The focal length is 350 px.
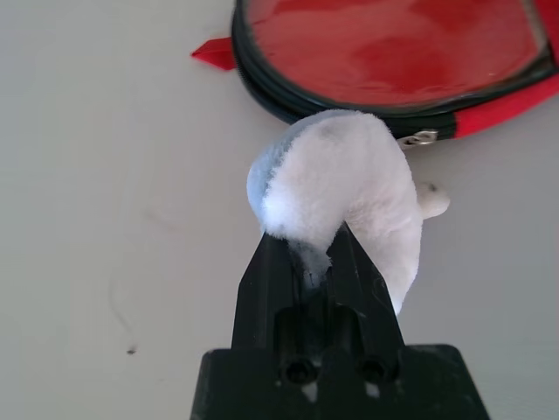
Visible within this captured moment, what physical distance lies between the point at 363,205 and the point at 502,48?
146 mm

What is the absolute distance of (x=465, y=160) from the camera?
188 millimetres

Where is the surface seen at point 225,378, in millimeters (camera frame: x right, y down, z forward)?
(-9, 29, 60)

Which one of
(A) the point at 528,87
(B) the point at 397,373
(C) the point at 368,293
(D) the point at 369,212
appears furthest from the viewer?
(A) the point at 528,87

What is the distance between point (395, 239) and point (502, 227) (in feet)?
0.252

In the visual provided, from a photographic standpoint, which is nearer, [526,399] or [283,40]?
[526,399]

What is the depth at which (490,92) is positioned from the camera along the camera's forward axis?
18.5 cm

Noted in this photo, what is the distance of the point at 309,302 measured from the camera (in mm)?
103

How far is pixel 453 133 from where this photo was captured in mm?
187

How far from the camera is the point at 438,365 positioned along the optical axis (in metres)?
0.060

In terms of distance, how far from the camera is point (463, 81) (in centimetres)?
19.3

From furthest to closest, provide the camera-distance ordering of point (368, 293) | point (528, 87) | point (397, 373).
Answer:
point (528, 87) → point (368, 293) → point (397, 373)

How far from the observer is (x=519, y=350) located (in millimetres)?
152

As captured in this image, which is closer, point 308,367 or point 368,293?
point 308,367

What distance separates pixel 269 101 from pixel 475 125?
117 millimetres

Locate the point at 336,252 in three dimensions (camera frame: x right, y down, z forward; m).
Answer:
(0.017, 0.013, 0.106)

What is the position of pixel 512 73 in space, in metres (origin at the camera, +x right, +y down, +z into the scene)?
(0.127, -0.075, 0.189)

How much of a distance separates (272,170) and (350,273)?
4.6cm

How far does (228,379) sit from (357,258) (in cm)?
5.5

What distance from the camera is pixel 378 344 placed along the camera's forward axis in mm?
74

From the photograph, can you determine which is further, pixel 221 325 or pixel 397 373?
pixel 221 325

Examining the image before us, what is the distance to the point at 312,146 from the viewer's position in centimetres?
11.9

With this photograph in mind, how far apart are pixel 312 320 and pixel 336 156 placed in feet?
0.183
